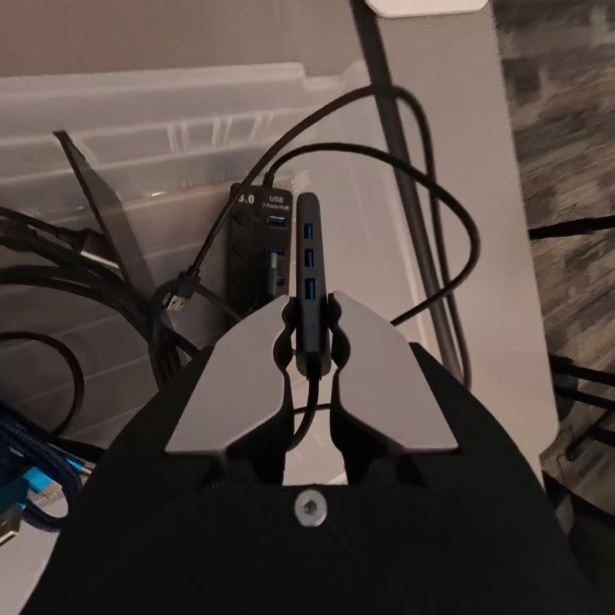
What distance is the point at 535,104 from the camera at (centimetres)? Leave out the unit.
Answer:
135.2
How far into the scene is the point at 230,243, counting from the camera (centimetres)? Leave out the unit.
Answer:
20.2
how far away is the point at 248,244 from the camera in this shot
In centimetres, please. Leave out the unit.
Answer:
20.2
